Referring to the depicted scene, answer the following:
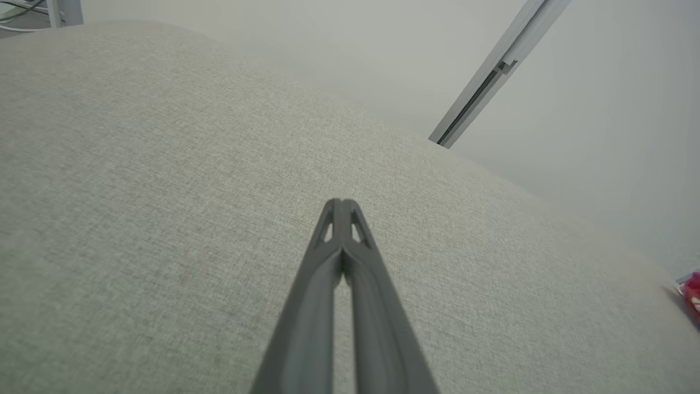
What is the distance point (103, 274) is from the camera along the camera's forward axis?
0.12m

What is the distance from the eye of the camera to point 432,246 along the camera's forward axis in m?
0.22

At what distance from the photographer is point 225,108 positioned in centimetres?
24.3

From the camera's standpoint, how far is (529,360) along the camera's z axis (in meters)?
0.18

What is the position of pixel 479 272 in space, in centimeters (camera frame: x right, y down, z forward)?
(10.7, 6.8, 21.7)

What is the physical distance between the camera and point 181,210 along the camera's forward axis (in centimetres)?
15.7

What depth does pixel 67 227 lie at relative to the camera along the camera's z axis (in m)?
0.13

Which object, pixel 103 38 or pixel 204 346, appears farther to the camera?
pixel 103 38

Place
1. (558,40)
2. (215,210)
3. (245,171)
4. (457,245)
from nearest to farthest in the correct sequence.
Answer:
(215,210) < (245,171) < (457,245) < (558,40)

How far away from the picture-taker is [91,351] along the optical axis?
0.341ft

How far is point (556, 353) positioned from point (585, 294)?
4.36 inches

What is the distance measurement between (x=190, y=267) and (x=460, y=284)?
0.18 m

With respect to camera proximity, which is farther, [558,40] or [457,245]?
[558,40]

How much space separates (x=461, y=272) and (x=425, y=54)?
53.6 centimetres

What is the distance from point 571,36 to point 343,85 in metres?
0.50

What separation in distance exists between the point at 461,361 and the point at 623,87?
0.77m

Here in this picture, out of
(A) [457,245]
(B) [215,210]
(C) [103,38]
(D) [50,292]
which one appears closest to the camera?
(D) [50,292]

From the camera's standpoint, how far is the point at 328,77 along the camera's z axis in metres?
0.65

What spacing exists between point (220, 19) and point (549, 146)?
859mm

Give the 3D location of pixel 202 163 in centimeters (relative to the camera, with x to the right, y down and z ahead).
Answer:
(-10.2, -1.8, 18.7)

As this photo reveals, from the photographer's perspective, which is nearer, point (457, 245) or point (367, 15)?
point (457, 245)

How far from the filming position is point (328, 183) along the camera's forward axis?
22.2cm

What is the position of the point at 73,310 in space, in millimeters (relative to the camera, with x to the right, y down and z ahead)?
(-119, 52, 110)
